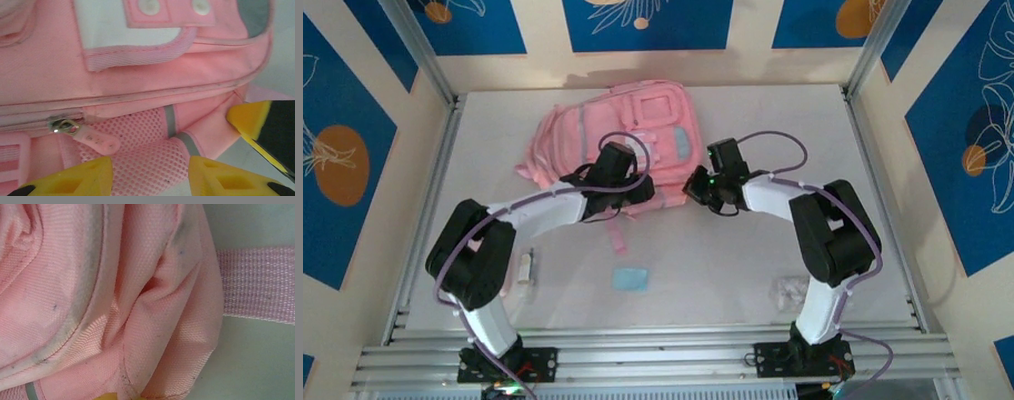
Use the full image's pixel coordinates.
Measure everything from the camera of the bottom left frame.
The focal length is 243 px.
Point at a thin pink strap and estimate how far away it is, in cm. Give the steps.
Location: (269, 284)
Endpoints: (268, 246), (268, 320)
Apparent span = 320 - 246 = 74 px
True span ≈ 2.6 cm
Distance = focal length × true span / apparent span = 243 × 2.6 / 74 = 8.5 cm
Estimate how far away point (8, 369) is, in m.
0.112
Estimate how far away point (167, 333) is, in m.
0.076
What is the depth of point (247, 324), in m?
0.091
